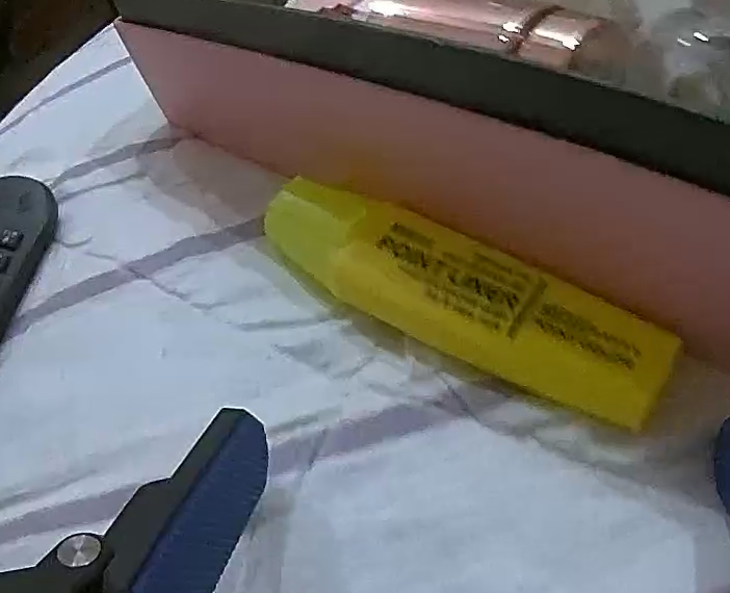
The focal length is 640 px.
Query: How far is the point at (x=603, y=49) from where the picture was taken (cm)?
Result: 11.3 cm
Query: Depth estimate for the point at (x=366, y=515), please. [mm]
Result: 118 mm
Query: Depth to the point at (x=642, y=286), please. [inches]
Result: 4.3 in
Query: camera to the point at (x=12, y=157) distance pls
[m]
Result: 0.242 m
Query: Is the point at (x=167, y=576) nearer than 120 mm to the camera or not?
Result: Yes
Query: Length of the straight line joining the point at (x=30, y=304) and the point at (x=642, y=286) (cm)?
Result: 17.2 cm
